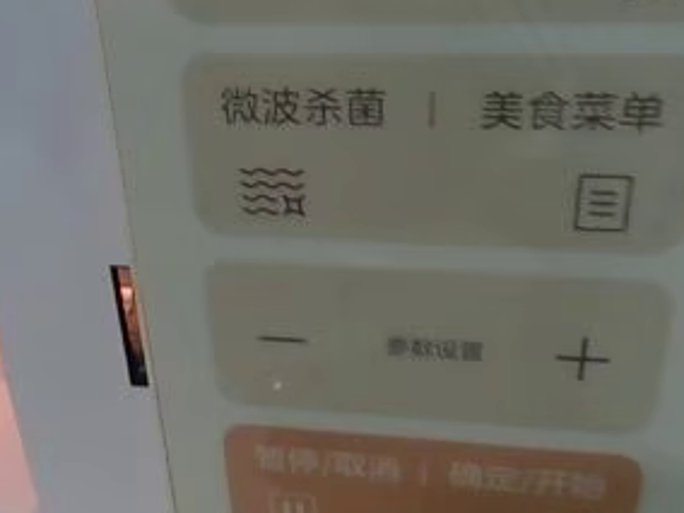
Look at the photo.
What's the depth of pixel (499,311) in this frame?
About 12.0 centimeters.
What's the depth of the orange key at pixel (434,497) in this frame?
About 13.6 centimeters.
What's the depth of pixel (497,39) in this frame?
About 10.6 centimeters.
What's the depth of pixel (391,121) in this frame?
About 11.2 centimeters.
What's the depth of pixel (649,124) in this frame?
About 10.7 centimeters.
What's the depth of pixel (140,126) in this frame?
About 11.8 centimeters.
